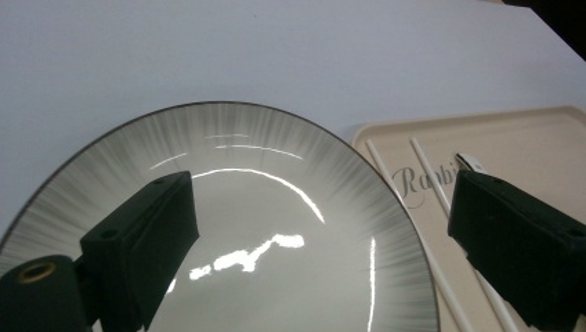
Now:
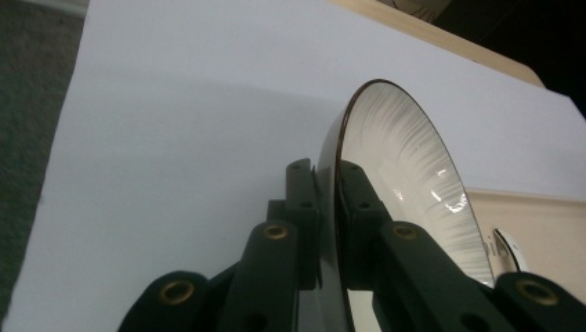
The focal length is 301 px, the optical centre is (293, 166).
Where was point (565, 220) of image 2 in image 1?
[539, 130]
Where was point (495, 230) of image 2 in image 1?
[456, 155]
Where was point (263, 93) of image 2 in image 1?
[171, 64]
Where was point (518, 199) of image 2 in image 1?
[483, 119]
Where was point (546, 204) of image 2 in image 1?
[515, 117]
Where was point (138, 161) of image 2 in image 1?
[23, 161]
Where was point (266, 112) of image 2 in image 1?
[176, 83]
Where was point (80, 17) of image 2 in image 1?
hidden
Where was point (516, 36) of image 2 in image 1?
out of view
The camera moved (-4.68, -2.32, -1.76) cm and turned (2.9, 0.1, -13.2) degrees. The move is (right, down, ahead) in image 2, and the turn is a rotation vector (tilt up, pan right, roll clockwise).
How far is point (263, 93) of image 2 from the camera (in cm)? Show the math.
Same point in image 1: (171, 64)
Lens distortion: small
With the camera's turn undone = (171, 64) rotated by (-2.9, -0.1, 13.2) degrees = (197, 56)
Parallax in x = 197 - 263 = -66 px
Pixels from centre = 197 - 293 = -96 px
Depth = (focal length × move right - pixels from centre × move ahead) / parallax = (301 × (-4.68) - (-96) × (-1.76)) / (-66) = (-1408.68 - 168.96) / (-66) = -1577.64 / (-66) = 23.9 cm
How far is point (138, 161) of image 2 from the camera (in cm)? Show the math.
Same point in image 1: (23, 161)
Lens distortion: small
With the camera's turn undone = (23, 161) rotated by (-2.9, -0.1, 13.2) degrees = (30, 115)
Parallax in x = 30 - 138 = -108 px
Pixels from centre = 30 - 293 = -263 px
Depth = (focal length × move right - pixels from centre × move ahead) / parallax = (301 × (-4.68) - (-263) × (-1.76)) / (-108) = (-1408.68 - 462.88) / (-108) = -1871.56 / (-108) = 17.3 cm
